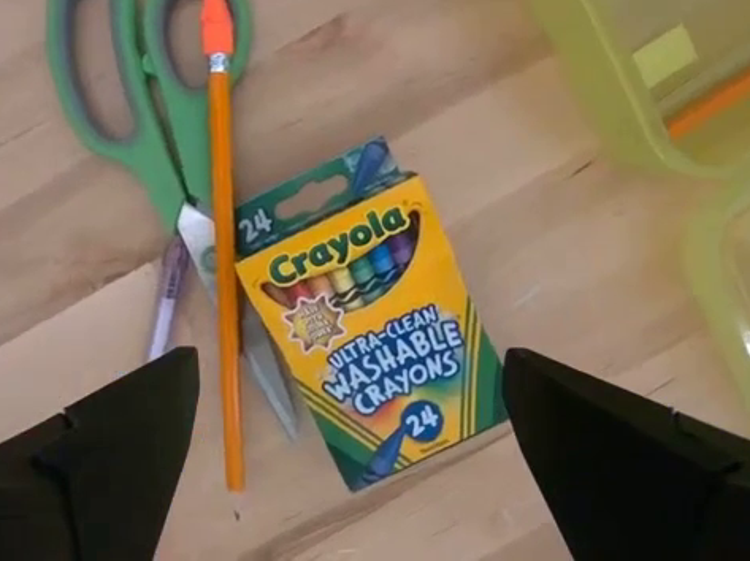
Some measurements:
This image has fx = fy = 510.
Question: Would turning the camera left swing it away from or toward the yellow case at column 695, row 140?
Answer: Away from.

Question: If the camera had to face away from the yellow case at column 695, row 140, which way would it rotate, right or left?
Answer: Left.

